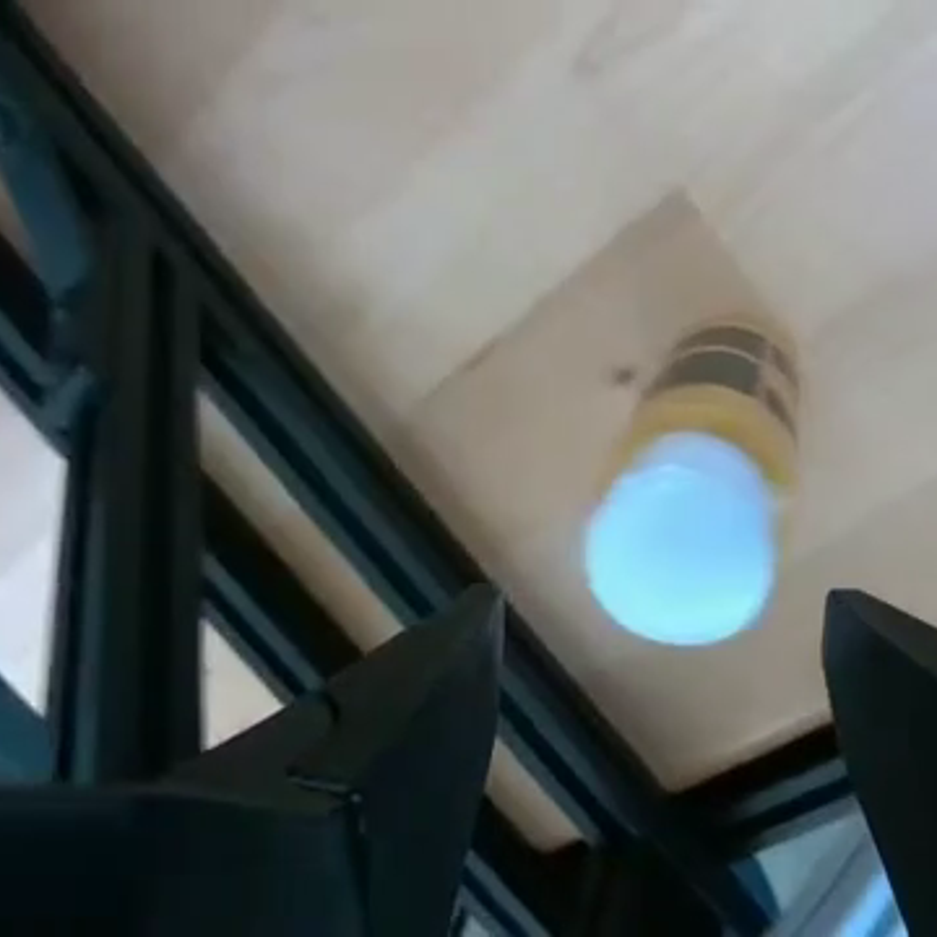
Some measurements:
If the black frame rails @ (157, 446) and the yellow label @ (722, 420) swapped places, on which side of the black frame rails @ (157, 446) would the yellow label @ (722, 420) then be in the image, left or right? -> left
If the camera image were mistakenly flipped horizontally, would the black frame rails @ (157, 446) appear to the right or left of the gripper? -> right
